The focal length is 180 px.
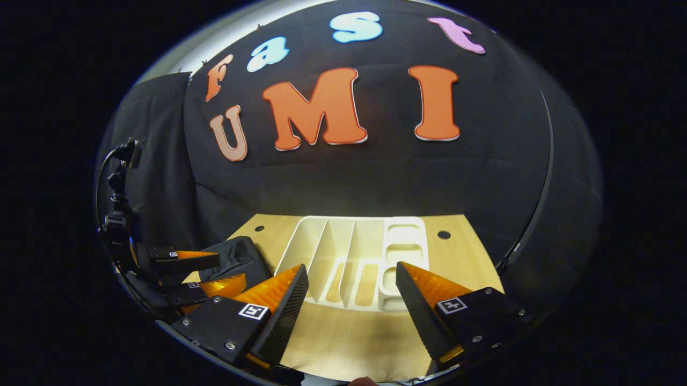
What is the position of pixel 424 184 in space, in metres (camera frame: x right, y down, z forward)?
(0.281, -0.052, 0.564)

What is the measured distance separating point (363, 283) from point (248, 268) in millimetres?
374

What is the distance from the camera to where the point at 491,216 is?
1.786ft

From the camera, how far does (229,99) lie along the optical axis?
0.522m

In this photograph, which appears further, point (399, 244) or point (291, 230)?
point (291, 230)

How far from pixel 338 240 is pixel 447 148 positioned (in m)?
0.483

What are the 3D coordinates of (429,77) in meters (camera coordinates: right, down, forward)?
(0.247, -0.399, 0.338)

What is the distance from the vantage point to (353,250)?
1.533 ft

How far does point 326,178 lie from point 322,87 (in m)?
0.383

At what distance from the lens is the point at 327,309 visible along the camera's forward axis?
35.0 cm

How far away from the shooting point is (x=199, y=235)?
80.2cm

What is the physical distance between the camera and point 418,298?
8.7cm

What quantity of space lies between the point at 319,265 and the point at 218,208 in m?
0.931

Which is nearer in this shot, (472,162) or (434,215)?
(472,162)

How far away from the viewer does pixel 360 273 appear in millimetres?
464

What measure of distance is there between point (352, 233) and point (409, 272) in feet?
1.065

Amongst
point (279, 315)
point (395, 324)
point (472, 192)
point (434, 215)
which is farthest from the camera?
point (434, 215)

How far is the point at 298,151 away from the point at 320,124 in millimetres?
153

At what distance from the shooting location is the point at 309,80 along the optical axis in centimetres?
43.0

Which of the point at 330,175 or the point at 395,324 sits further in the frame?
the point at 330,175

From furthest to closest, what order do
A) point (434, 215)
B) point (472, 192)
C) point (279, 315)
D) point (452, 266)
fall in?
point (434, 215), point (472, 192), point (452, 266), point (279, 315)

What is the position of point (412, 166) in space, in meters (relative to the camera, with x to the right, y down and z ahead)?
(0.225, -0.118, 0.534)

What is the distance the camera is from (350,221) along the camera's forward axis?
469mm
